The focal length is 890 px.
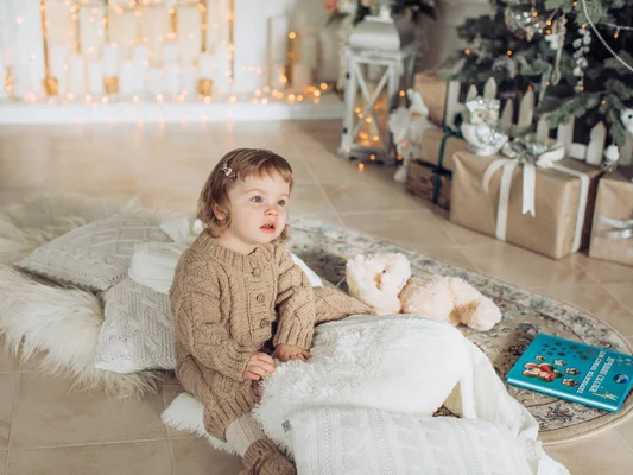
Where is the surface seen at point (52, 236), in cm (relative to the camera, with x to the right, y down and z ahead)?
(-82, 0, 277)

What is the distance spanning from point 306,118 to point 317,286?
2.54 metres

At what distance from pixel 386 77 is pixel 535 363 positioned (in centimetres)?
189

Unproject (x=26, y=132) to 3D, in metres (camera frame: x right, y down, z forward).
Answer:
(-1.35, -0.49, 4.16)

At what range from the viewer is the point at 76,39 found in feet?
15.1

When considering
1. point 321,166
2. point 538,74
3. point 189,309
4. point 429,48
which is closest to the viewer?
point 189,309

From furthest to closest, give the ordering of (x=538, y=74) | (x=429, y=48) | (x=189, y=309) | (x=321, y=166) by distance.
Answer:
(x=429, y=48) → (x=321, y=166) → (x=538, y=74) → (x=189, y=309)

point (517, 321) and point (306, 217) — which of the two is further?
point (306, 217)

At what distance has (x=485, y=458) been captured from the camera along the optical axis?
1.55m

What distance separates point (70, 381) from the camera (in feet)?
6.85

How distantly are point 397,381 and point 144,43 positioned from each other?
3420mm

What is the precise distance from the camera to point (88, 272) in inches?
94.8

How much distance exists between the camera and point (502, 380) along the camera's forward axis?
2.13 metres

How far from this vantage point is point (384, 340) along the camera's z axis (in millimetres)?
1808

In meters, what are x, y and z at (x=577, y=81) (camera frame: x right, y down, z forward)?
(0.86, -0.51, 2.93)

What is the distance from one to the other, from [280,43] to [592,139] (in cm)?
225

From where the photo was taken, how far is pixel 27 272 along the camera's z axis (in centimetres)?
254

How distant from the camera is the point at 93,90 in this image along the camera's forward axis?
4.63 metres

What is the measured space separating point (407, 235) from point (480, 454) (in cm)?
156

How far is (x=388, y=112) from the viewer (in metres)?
3.84

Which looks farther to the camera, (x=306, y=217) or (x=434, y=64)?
(x=434, y=64)

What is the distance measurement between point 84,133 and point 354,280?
224cm

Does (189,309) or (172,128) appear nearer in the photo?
(189,309)
